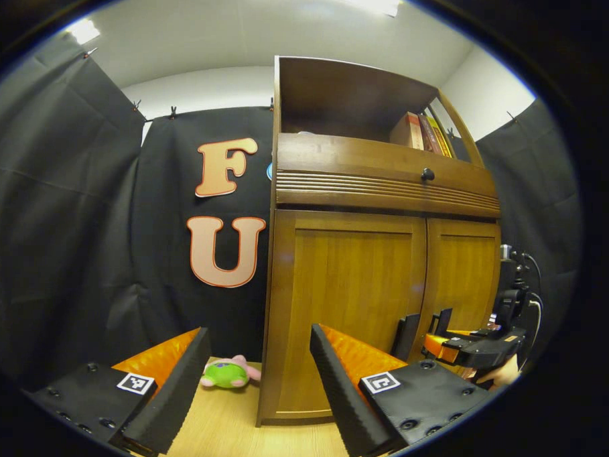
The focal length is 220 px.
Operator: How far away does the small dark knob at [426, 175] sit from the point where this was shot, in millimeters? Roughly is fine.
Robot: Somewhere near 344 mm.
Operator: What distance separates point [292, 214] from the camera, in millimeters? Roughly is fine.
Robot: Maybe 325 mm.
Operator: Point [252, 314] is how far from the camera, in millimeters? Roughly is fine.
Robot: Depth: 870 mm.
